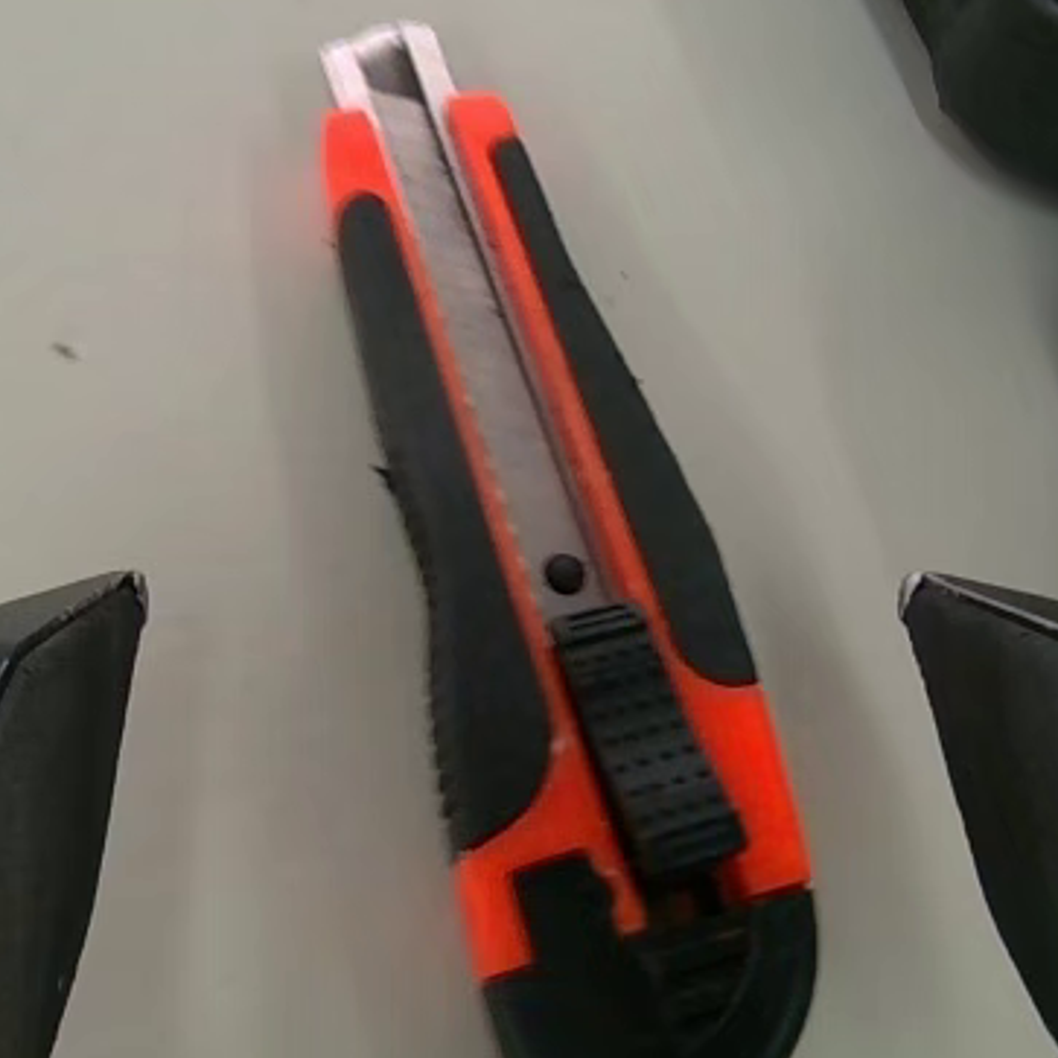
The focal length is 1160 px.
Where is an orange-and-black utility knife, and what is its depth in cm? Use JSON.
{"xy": [628, 843], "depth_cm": 11.9}
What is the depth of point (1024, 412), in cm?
16.1
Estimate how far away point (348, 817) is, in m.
0.130
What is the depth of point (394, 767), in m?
0.133
